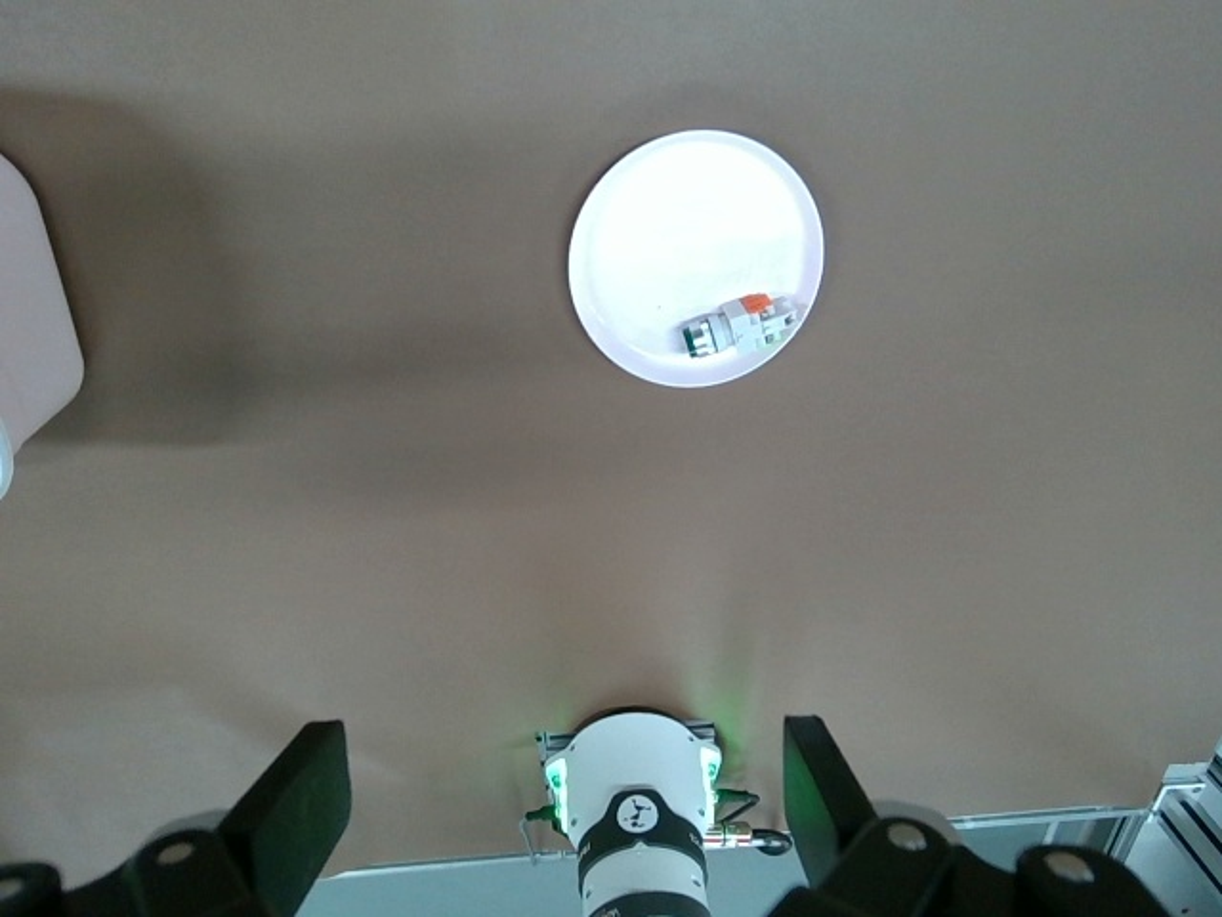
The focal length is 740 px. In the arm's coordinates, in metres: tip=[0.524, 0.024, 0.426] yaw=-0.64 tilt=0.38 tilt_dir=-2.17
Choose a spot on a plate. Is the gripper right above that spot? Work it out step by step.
Plate: at (701, 220)
Going straight down, the gripper lands at: (583, 267)
Offset right in the image ≈ 0.086 m
Offset up in the image ≈ 0.030 m
Image right, in the arm's axes = (cos(yaw), sin(yaw)) = (cos(-0.64), sin(-0.64)) = (0.802, -0.597)
Image up, in the arm's axes = (-sin(yaw), cos(yaw)) = (0.597, 0.802)
Move = offset right · image right + offset up · image up = 0.086 · (0.802, -0.597) + 0.030 · (0.597, 0.802) = (0.087, -0.027) m
Target = tip + move = (0.524, 0.024) + (0.087, -0.027) = (0.611, -0.003) m
Distance to move = √(0.087² + (-0.027)²) = 0.091 m
Lined up (within 0.02 m)? 0.091 ≥ 0.02, so no
